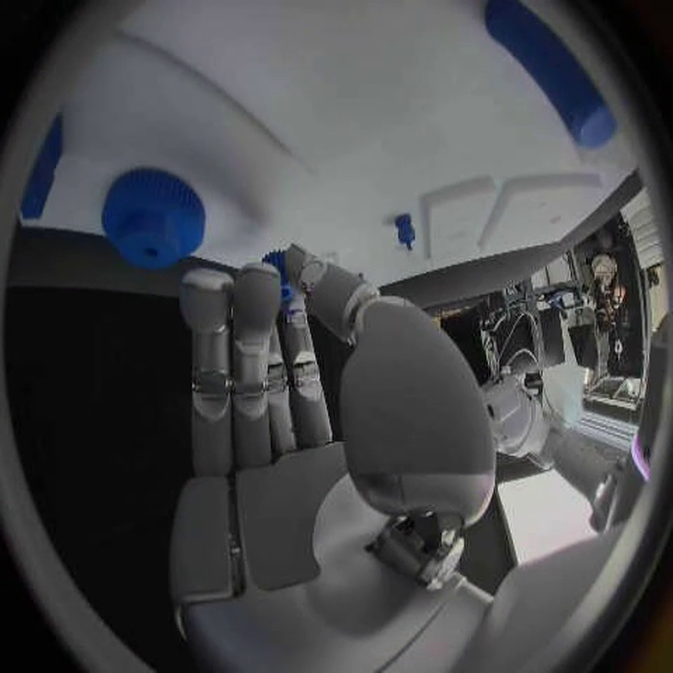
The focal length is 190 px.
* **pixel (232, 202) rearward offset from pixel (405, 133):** 1.0 inches.
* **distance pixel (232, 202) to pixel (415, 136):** 3.8 inches.
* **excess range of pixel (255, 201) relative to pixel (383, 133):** 1.2 inches.
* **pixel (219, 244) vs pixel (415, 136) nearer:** Pixel (415, 136).
